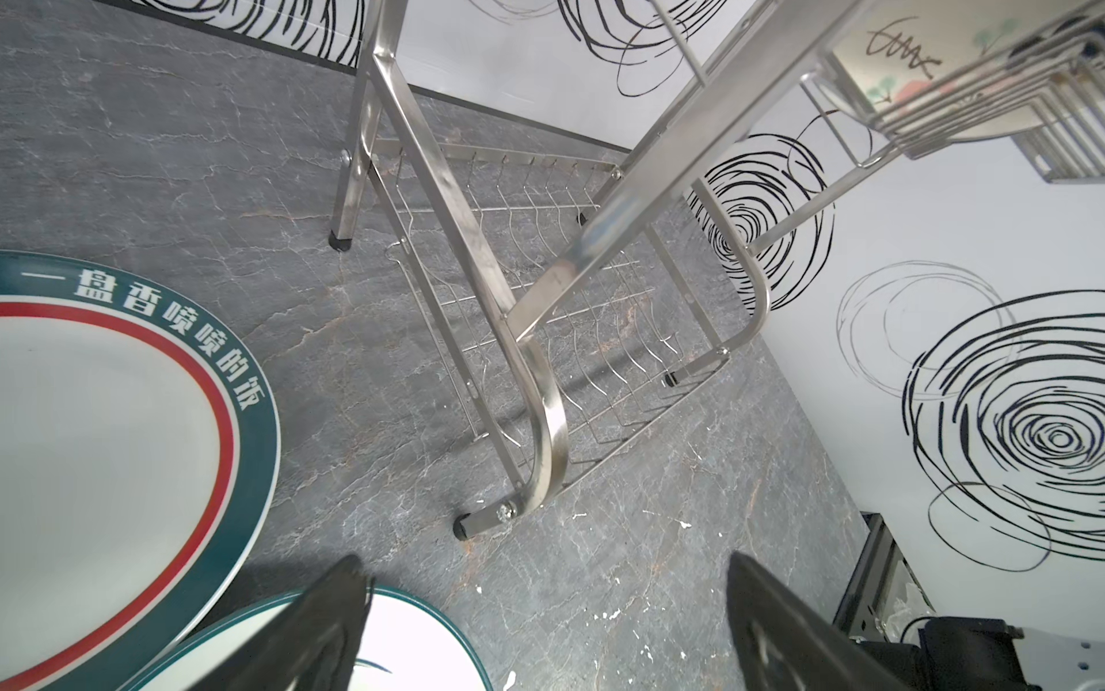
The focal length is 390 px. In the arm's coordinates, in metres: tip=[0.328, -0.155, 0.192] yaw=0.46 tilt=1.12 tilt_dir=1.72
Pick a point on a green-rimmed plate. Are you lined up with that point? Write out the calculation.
Green-rimmed plate: pixel (140, 428)
Spot straight below the gripper: (383, 598)
Error right in the image ≈ -0.132 m
Error up in the image ≈ 0.069 m
Image right, in the arm's axes = (cos(yaw), sin(yaw)) = (cos(0.46), sin(0.46)) = (0.896, 0.444)
Image up, in the arm's axes = (-sin(yaw), cos(yaw)) = (-0.444, 0.896)
Move = error right × image right + error up × image up = -0.132 × (0.896, 0.444) + 0.069 × (-0.444, 0.896) = (-0.149, 0.003) m
New position = tip + move = (0.328, -0.155) + (-0.149, 0.003) = (0.179, -0.152) m
Distance to move = √((-0.149)² + 0.003²) = 0.149 m
Lined up (within 0.02 m)? 0.149 ≥ 0.02, so no
